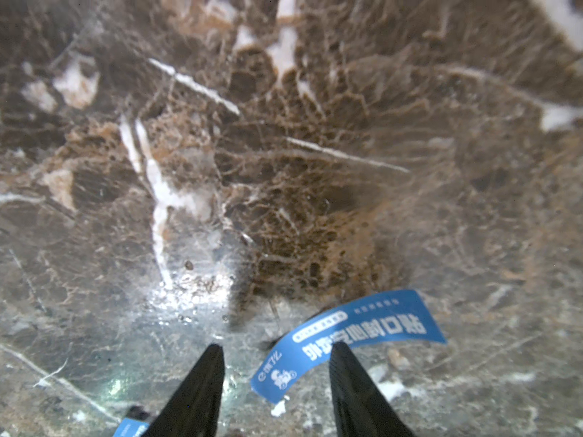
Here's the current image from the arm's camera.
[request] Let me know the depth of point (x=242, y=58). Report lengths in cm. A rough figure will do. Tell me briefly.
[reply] 7 centimetres from the camera.
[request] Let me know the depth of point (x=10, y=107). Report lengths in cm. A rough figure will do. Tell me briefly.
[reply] 8 centimetres from the camera.
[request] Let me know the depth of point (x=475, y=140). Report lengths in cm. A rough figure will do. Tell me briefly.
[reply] 8 centimetres from the camera.
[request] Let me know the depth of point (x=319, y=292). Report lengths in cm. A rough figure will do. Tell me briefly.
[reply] 10 centimetres from the camera.
